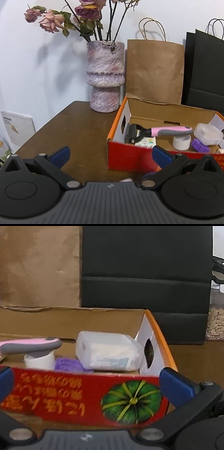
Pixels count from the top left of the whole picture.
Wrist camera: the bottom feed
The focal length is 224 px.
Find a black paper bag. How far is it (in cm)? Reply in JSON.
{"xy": [147, 258], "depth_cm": 39.8}
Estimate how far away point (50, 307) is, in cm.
42.8
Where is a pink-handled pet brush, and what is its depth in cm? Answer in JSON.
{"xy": [24, 346], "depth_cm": 32.1}
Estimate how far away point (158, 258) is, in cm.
39.5
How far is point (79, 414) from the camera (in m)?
0.216
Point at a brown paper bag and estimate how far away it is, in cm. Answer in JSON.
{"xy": [39, 258], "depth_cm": 46.5}
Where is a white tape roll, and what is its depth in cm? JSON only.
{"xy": [39, 360], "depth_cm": 30.4}
